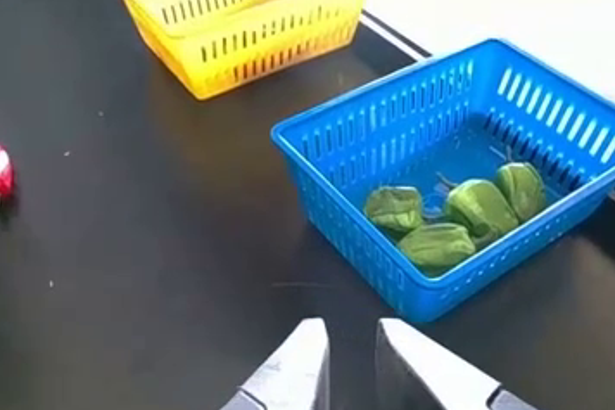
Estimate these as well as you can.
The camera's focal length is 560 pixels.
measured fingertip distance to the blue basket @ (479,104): 25.9cm
